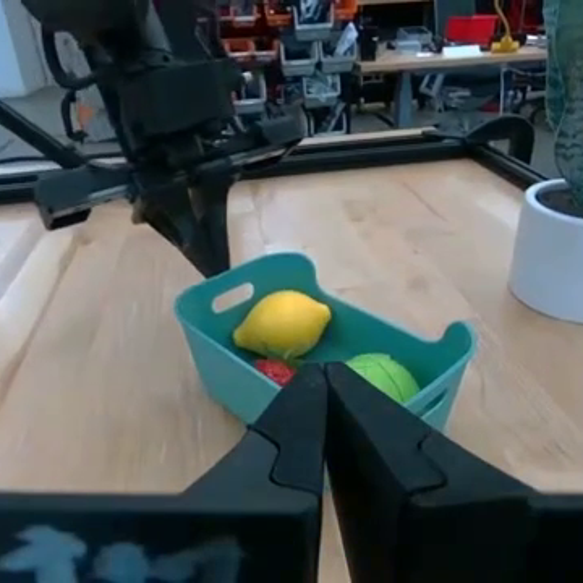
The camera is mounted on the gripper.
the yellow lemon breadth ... 4 cm
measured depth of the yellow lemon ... 30 cm
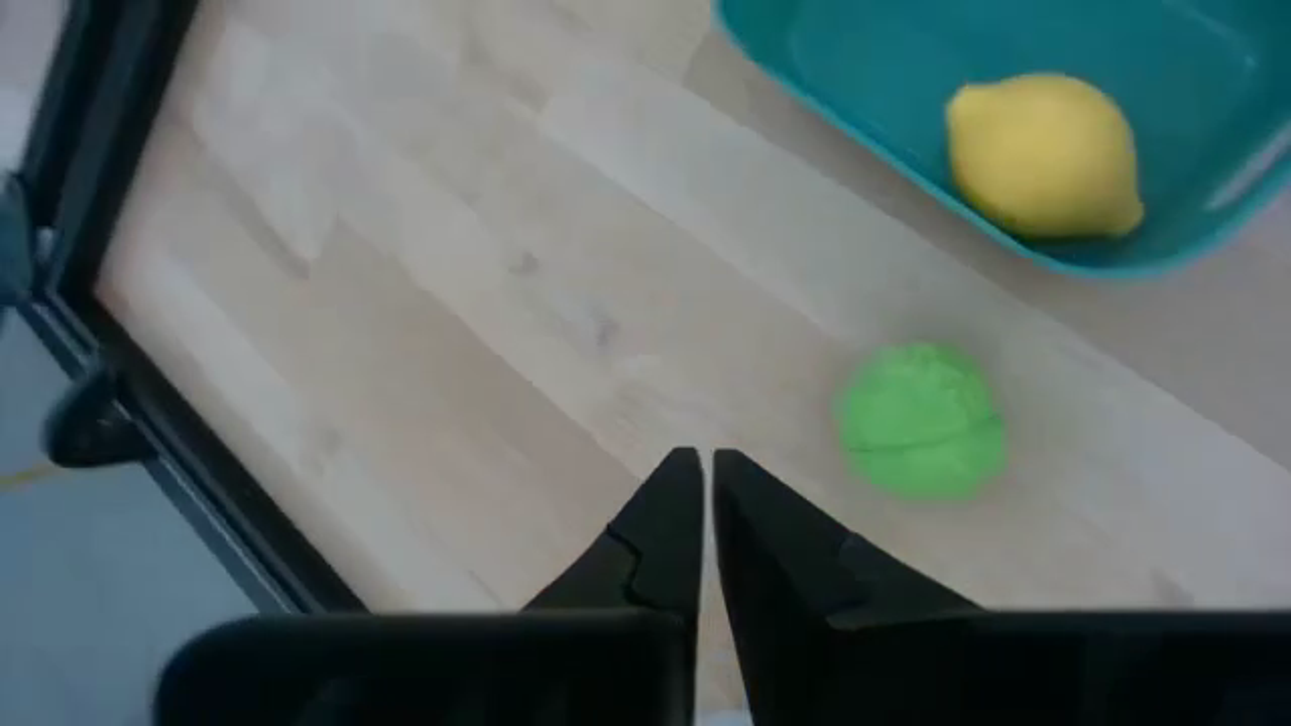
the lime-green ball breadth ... 5 cm
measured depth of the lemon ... 17 cm
